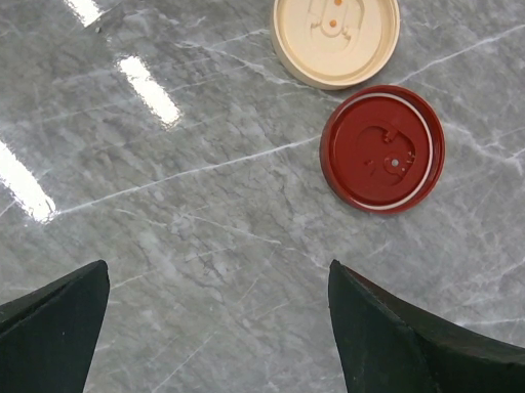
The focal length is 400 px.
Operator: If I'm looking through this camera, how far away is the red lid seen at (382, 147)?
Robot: Around 381 millimetres.
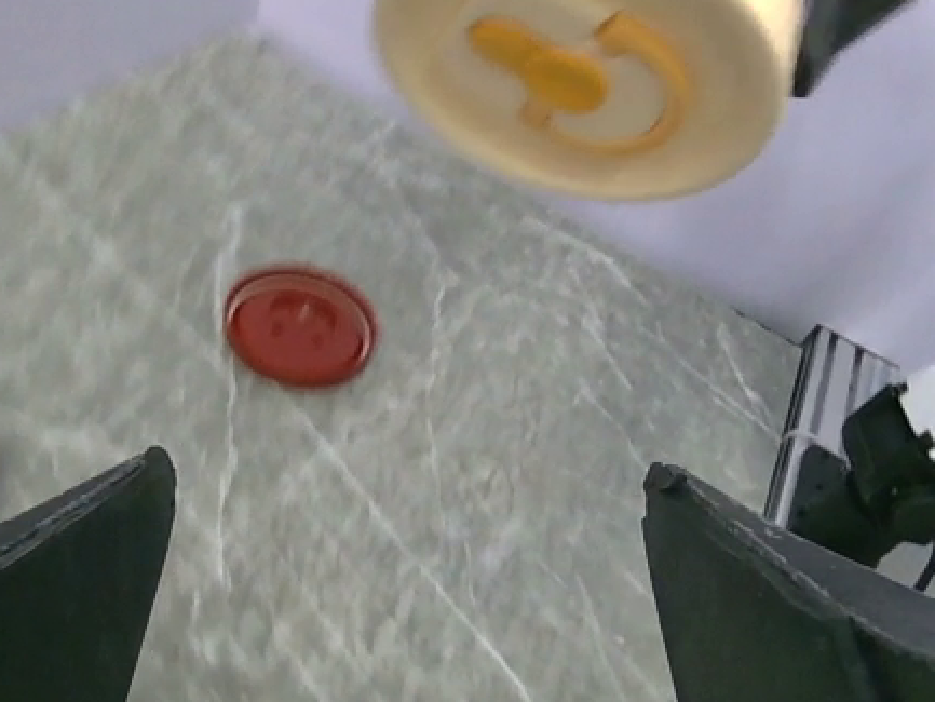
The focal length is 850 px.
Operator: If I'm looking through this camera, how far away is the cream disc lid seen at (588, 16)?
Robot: Around 205 millimetres.
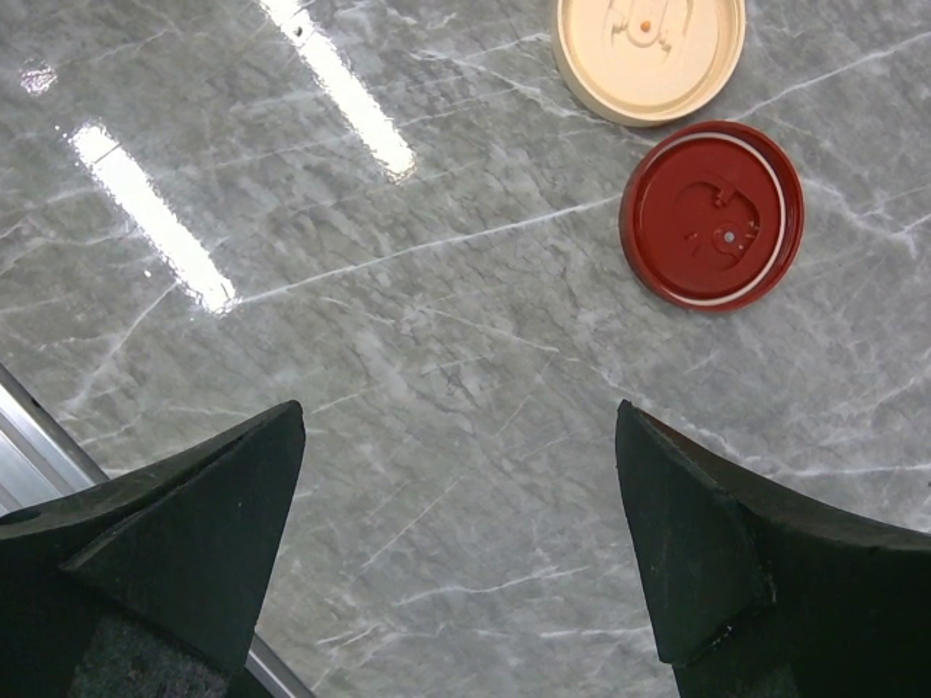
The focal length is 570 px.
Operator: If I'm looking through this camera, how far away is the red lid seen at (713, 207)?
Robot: Around 367 millimetres.
